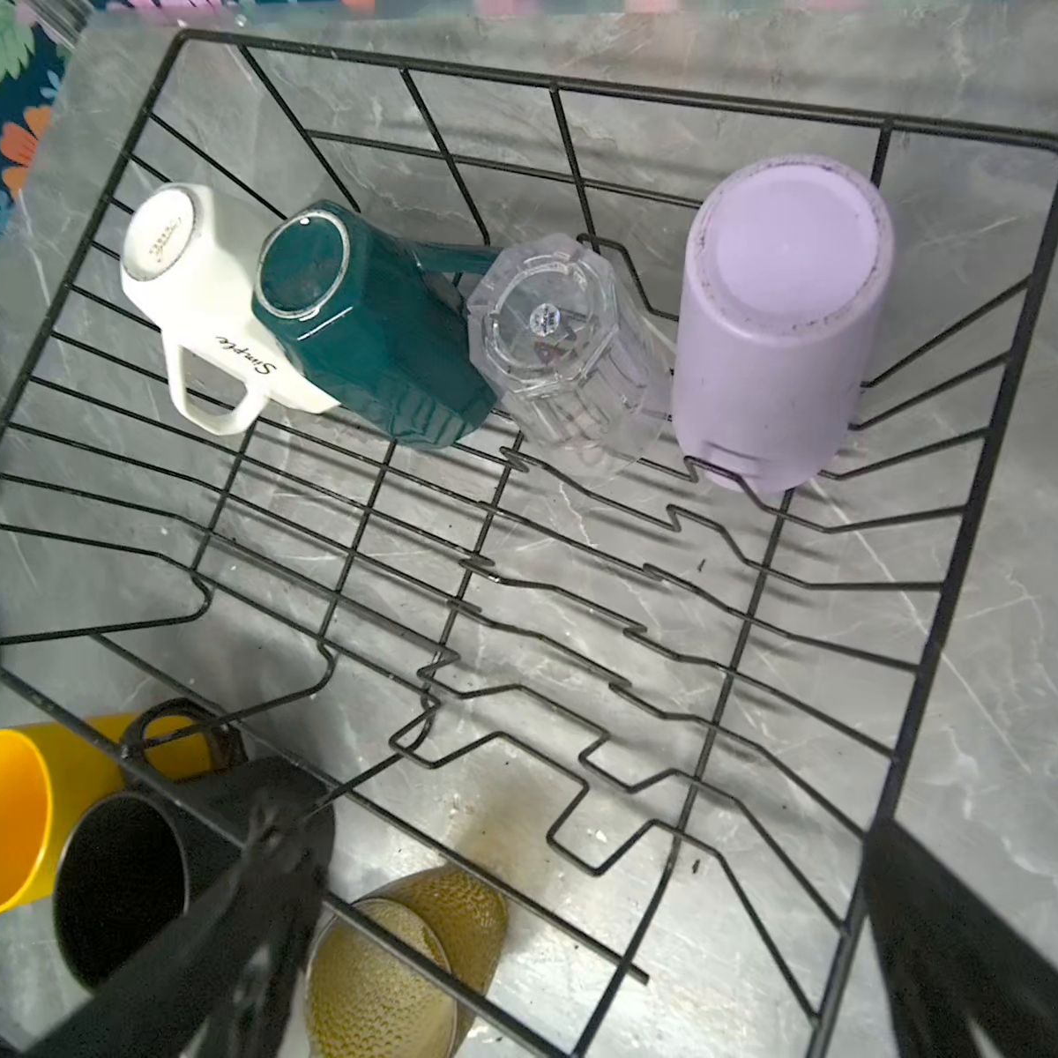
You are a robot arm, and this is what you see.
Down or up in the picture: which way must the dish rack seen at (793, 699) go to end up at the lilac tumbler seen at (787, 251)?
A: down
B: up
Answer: B
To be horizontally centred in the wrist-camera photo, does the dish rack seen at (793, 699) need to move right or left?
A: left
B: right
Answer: A
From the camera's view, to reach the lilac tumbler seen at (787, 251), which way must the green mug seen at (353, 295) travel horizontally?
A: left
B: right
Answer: B
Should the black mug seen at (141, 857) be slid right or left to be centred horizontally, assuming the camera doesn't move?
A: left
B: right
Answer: B
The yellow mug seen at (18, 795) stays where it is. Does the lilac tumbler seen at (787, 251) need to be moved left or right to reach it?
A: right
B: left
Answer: B
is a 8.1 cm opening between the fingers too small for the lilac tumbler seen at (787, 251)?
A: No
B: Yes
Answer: A
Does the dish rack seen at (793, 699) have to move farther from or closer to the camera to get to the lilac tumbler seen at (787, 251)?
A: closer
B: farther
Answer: A
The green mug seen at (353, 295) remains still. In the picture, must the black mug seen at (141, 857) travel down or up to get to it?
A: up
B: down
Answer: A
